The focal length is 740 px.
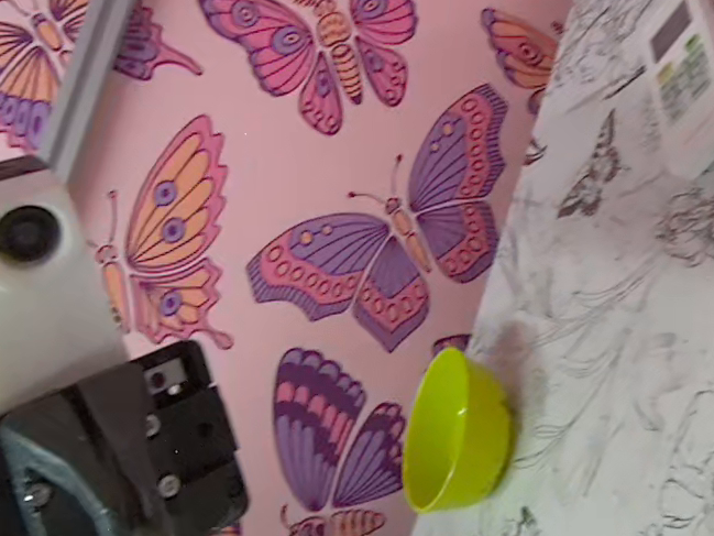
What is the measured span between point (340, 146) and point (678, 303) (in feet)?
1.250

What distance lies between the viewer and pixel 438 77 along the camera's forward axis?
2.356 feet

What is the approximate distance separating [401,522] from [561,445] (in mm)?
319

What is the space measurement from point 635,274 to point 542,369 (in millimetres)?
112

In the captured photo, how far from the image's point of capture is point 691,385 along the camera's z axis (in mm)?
383

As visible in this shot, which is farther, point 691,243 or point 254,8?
point 254,8

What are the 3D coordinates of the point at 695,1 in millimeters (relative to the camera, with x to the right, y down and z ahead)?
(214, -157, 435)

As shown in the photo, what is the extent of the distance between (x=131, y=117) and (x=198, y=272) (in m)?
0.142

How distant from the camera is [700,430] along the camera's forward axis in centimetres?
36.9

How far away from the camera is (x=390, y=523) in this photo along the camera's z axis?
769mm

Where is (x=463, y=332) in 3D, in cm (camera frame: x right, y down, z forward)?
(11.0, 5.8, 75.7)

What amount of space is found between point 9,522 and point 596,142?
43.7cm

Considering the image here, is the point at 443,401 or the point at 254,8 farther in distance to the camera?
the point at 254,8

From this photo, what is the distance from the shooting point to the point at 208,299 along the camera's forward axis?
2.320 ft

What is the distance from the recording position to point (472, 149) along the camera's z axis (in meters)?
0.734

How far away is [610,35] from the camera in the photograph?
1.875ft

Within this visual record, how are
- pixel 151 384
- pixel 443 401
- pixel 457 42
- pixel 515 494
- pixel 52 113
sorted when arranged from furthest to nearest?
pixel 457 42 → pixel 52 113 → pixel 443 401 → pixel 515 494 → pixel 151 384

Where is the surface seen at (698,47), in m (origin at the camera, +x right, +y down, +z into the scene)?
(0.206, -0.125, 0.419)

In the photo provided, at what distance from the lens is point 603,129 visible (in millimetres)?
543

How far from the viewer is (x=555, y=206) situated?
1.925 feet

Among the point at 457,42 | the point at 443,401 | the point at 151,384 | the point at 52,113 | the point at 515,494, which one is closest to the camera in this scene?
the point at 151,384

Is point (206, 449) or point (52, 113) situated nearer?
point (206, 449)

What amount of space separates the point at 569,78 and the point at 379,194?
209 mm
